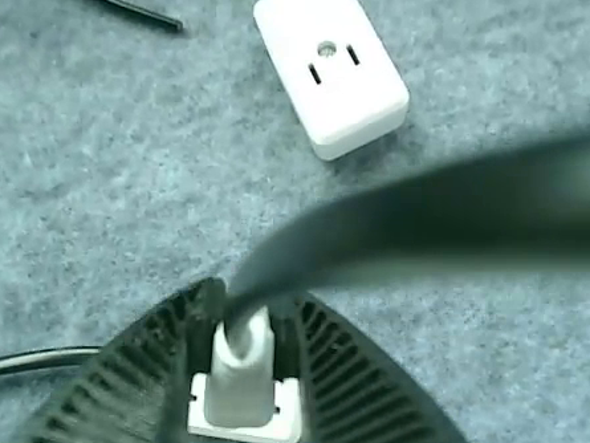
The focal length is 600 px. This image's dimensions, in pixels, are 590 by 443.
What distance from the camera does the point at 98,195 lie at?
0.606ft

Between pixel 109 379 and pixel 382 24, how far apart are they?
0.451ft

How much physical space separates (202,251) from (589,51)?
0.431 feet

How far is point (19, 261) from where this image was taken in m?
0.184

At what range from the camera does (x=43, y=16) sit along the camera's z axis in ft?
0.642

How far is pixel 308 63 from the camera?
0.544 ft

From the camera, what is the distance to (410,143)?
18.1 cm

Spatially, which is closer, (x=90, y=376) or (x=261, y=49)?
(x=90, y=376)

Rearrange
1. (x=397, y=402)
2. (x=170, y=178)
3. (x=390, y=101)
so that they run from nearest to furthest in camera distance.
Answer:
(x=397, y=402), (x=390, y=101), (x=170, y=178)

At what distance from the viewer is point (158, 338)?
10.7 centimetres

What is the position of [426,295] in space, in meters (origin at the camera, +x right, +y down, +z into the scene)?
(0.038, 0.021, 0.175)

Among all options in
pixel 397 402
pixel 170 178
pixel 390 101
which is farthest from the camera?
pixel 170 178

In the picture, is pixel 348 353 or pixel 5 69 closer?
pixel 348 353

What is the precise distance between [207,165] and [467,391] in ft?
0.328

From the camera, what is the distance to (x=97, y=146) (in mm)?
188

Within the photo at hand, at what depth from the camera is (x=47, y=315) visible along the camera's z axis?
0.182 m

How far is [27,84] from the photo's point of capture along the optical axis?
0.193 meters

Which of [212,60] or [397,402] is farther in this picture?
[212,60]

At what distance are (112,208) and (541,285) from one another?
0.129m

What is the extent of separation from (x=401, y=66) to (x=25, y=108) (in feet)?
0.396

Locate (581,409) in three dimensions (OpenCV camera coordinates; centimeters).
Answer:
(7.8, 5.1, 16.8)

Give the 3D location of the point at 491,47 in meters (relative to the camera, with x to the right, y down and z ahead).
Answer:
(0.060, -0.054, 0.182)
